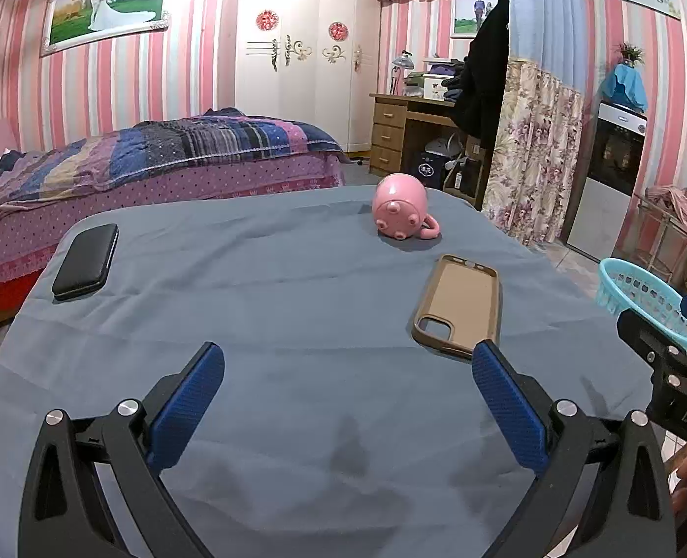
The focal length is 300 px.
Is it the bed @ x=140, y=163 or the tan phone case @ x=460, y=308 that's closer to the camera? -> The tan phone case
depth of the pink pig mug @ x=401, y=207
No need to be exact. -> Roughly 38 cm
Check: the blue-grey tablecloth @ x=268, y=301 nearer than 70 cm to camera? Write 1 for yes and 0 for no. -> 1
